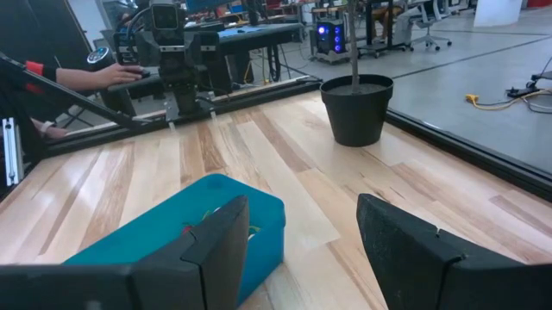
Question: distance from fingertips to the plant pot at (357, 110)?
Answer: about 14.9 in

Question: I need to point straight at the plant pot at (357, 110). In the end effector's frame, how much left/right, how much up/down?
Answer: 4.7 in right; 1.4 in down

